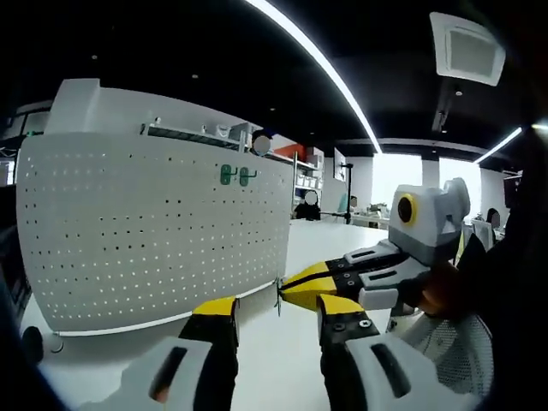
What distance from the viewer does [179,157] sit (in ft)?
0.955

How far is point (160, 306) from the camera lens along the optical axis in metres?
0.278

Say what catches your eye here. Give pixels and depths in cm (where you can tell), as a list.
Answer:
- white perforated mounting plate (155, 231): 27.3 cm
- white table (334, 240)

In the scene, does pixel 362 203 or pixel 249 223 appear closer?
pixel 249 223

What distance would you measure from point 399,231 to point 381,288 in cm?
6.7

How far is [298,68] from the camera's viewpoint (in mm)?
2031

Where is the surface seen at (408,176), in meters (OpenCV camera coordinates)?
(3.996, -1.071, 4.313)

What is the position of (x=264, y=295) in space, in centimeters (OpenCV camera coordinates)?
(-3.3, 23.2, 46.8)

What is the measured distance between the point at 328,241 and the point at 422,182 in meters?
5.088

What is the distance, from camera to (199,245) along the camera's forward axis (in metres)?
0.345

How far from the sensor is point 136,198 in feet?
0.788

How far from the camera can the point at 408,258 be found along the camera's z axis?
13.0 centimetres

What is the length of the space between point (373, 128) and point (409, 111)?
1260 millimetres

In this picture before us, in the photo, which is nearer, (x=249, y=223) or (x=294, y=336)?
(x=294, y=336)

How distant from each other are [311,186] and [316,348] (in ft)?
14.936

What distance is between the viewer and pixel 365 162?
5.079 meters

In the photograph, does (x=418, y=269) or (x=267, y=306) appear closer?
(x=418, y=269)

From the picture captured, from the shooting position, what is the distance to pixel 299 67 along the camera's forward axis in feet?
6.606
